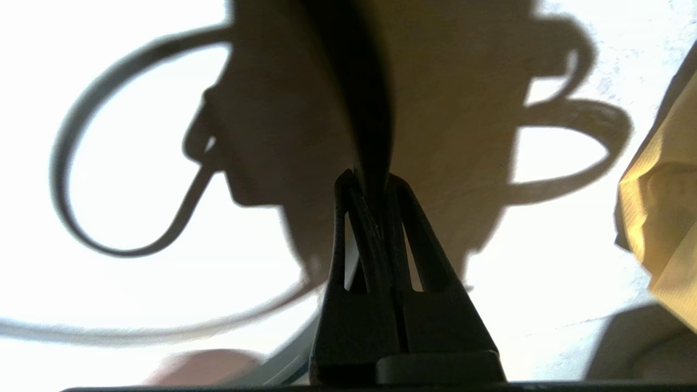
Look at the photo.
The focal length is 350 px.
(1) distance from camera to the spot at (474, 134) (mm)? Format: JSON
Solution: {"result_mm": 147}
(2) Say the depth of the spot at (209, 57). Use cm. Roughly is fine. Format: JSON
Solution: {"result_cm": 12}
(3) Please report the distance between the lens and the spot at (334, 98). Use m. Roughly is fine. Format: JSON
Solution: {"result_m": 0.13}
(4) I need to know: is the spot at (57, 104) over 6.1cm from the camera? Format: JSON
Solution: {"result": true}
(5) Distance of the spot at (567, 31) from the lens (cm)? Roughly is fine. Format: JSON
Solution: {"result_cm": 12}
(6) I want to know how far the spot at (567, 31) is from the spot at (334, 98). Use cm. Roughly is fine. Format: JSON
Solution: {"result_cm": 9}
